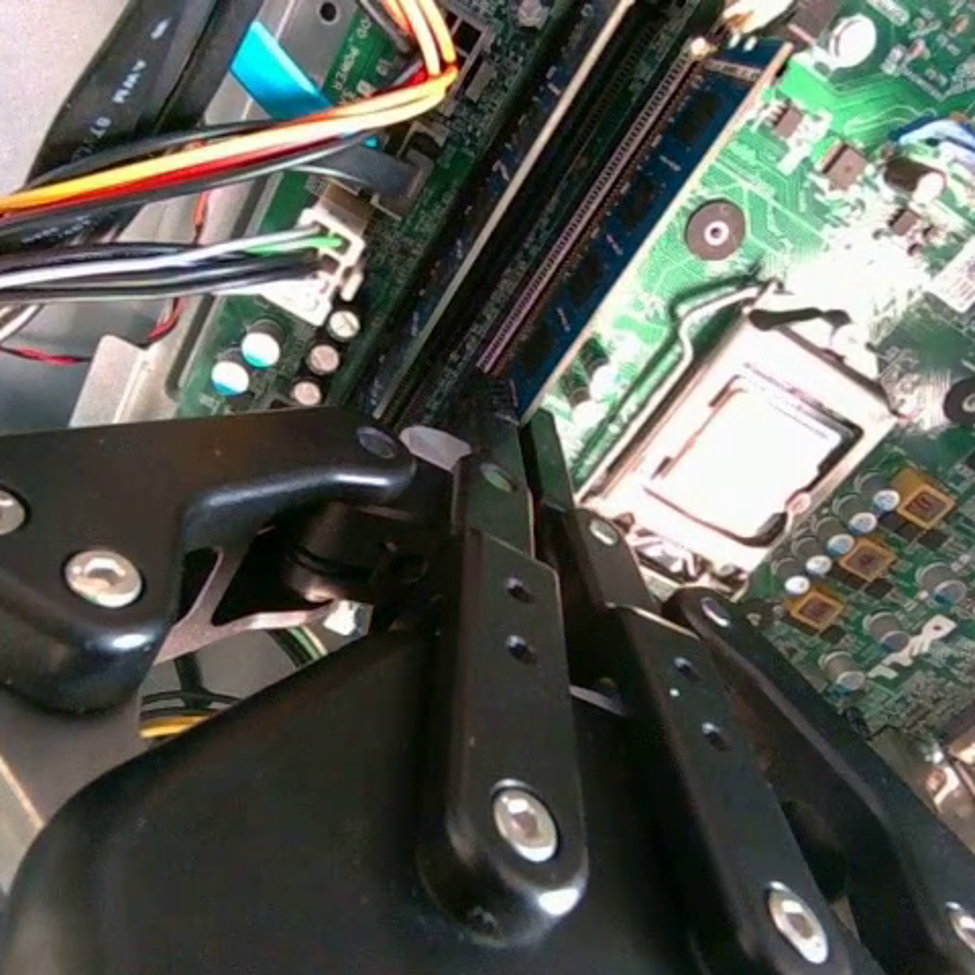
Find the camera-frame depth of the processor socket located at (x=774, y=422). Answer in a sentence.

From the lens, the processor socket located at (x=774, y=422) is about 17.8 centimetres away.

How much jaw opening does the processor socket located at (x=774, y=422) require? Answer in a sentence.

The physical width of the processor socket located at (x=774, y=422) comes out to 5.7 centimetres.

